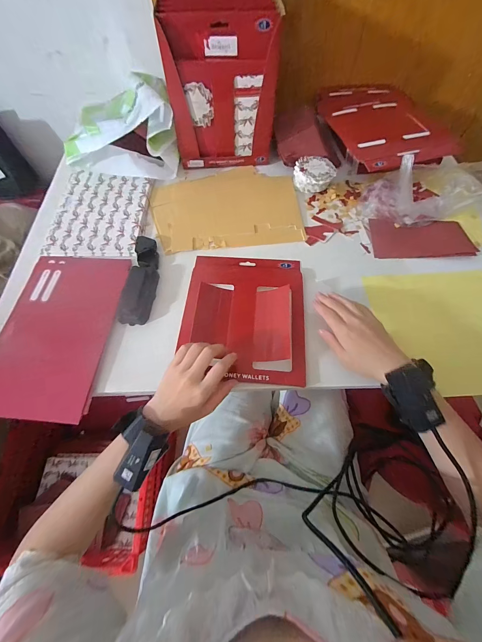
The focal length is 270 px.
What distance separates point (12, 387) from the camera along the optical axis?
1.339ft

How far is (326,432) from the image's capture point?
0.47 meters

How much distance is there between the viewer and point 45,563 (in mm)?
278

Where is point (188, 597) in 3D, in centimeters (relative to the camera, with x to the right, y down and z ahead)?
(-4.3, 22.3, 21.6)

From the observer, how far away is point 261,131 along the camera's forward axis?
1.834 feet

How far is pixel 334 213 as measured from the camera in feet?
1.82

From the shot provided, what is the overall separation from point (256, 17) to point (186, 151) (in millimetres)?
242

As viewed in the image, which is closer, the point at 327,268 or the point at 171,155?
the point at 327,268

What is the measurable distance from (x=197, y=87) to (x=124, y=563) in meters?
0.91

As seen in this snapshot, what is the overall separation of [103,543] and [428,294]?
846 millimetres

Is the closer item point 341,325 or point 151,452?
point 151,452

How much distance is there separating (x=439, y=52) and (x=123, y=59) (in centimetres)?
77.9

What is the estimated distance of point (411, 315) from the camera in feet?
1.55

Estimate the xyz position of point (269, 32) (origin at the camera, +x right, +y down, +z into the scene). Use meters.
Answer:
(0.047, -0.472, 0.436)

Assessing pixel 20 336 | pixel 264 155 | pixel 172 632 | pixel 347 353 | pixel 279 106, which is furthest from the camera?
pixel 279 106

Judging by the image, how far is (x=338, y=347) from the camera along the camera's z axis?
0.38m

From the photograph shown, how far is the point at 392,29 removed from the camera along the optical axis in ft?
2.10

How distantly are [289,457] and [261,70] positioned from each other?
0.69m

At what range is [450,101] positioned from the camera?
746 mm

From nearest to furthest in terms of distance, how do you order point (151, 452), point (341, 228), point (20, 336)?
point (151, 452)
point (20, 336)
point (341, 228)

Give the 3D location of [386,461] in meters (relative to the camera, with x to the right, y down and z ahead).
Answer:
(0.309, 0.299, 0.569)

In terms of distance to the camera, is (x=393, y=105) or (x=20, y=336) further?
(x=393, y=105)

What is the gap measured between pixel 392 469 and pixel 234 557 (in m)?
0.45
